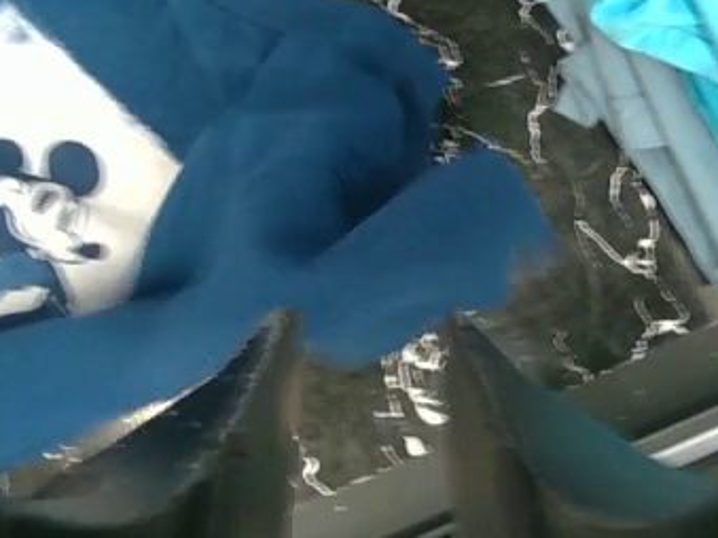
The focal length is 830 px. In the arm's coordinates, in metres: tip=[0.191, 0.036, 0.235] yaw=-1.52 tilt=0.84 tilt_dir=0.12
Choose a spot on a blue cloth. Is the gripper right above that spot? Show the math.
Blue cloth: at (20, 79)
Going straight down, the gripper lands at: (414, 253)
Gap right in the image ≈ -0.178 m
Gap up in the image ≈ 0.080 m
Image right, in the arm's axes = (cos(yaw), sin(yaw)) = (cos(-1.52), sin(-1.52)) = (0.051, -0.999)
Image up, in the arm's axes = (-sin(yaw), cos(yaw)) = (0.999, 0.051)
Move = gap right × image right + gap up × image up = -0.178 × (0.051, -0.999) + 0.080 × (0.999, 0.051) = (0.071, 0.182) m
New position = tip + move = (0.191, 0.036) + (0.071, 0.182) = (0.262, 0.218) m
Length of the move = √(0.071² + 0.182²) = 0.195 m
Lined up (within 0.02 m)? 0.195 ≥ 0.02, so no
